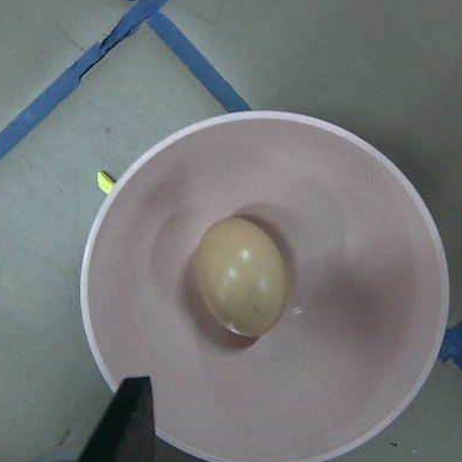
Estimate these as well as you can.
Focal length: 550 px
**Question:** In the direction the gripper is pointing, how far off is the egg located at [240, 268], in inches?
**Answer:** ~3.7 inches

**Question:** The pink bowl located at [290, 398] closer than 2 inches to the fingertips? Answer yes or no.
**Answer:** no

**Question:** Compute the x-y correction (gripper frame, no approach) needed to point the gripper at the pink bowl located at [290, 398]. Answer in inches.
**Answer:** left by 0.2 inches; down by 2.0 inches

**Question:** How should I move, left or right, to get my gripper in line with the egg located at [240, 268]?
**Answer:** left

